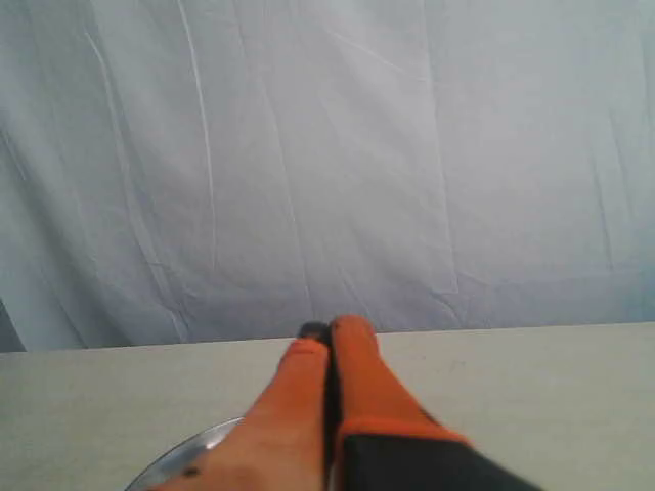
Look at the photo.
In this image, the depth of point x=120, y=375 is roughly 692 mm.
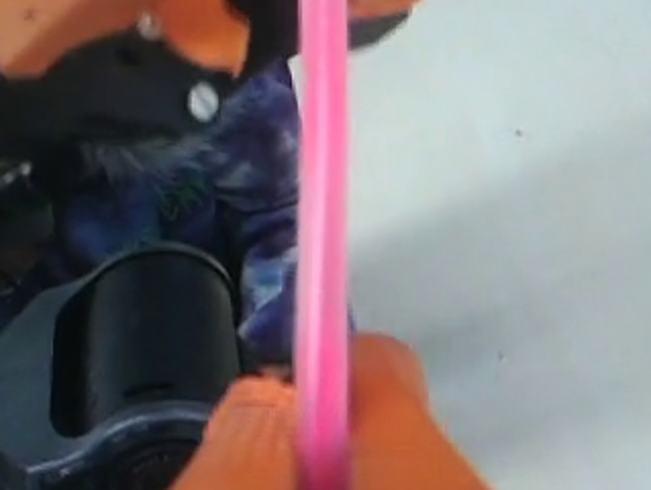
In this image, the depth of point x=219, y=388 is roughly 365 mm.
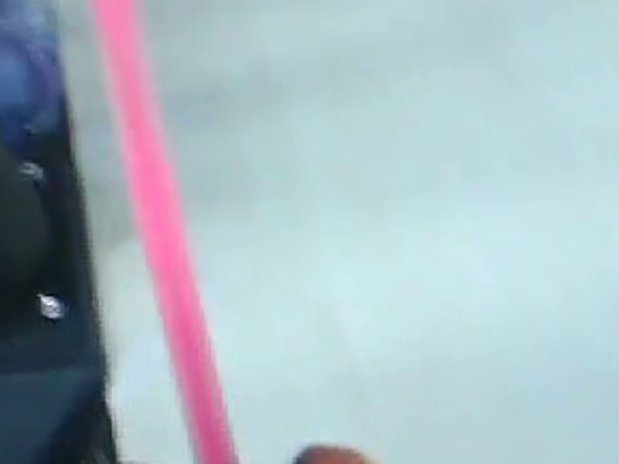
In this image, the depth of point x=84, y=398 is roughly 426 mm.
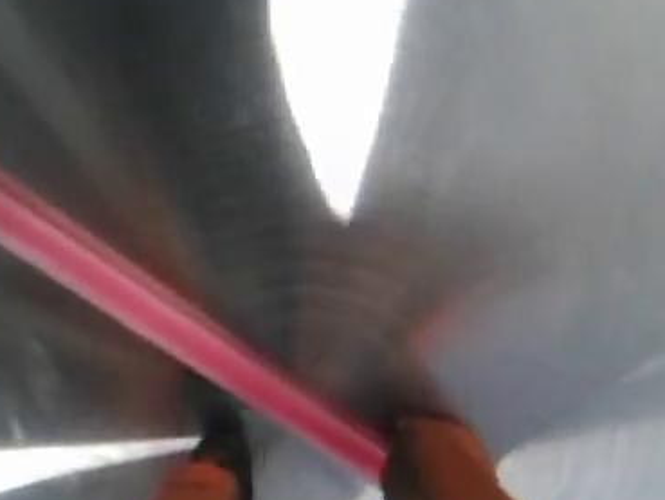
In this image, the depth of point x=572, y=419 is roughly 118 mm.
